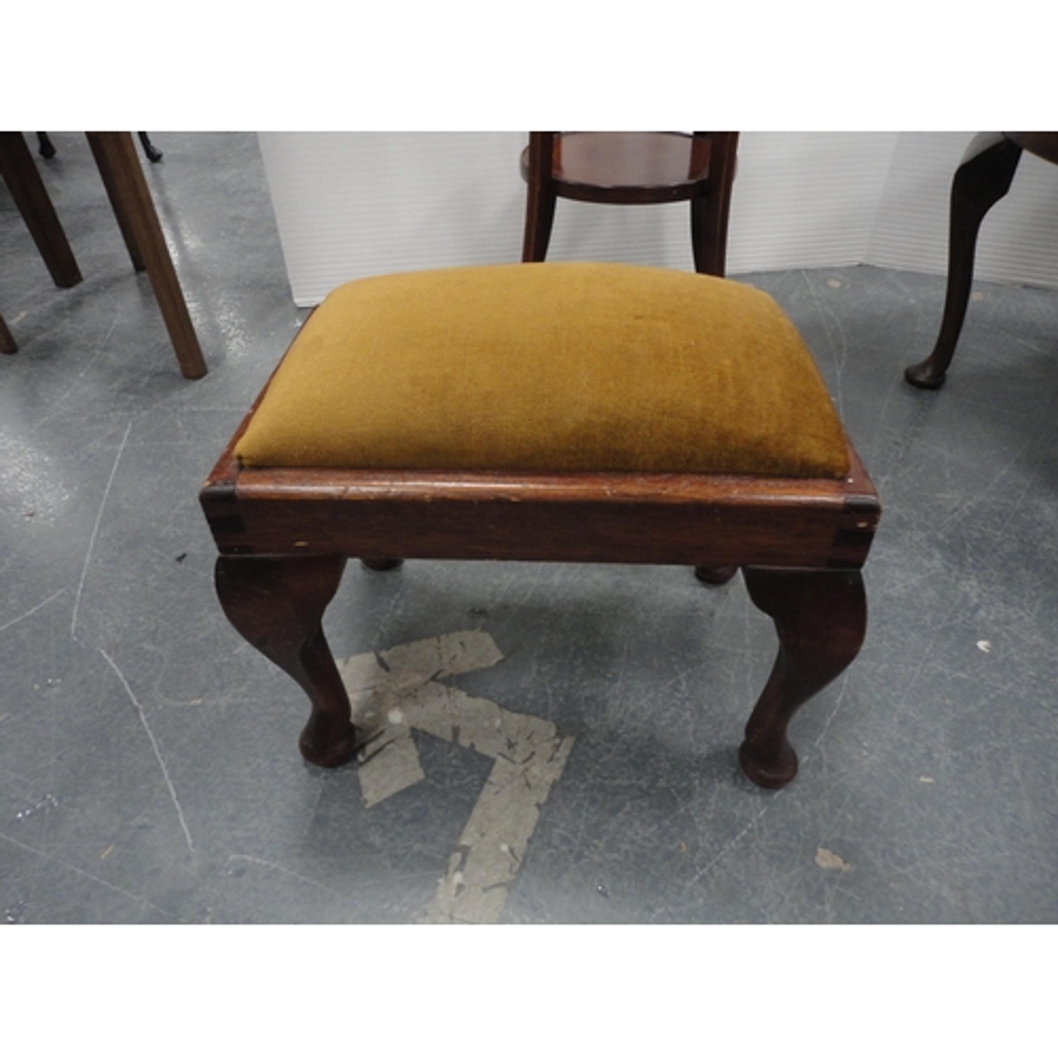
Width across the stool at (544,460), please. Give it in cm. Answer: The stool at (544,460) is approximately 46.5 centimetres in width.
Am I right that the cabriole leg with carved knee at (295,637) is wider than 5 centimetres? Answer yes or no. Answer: Yes.
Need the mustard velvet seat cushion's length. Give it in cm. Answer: In the real world, the longest dimension of the mustard velvet seat cushion is about 39.7 centimetres.
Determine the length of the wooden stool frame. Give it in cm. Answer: The estimated length of the wooden stool frame is 47.1 centimetres.
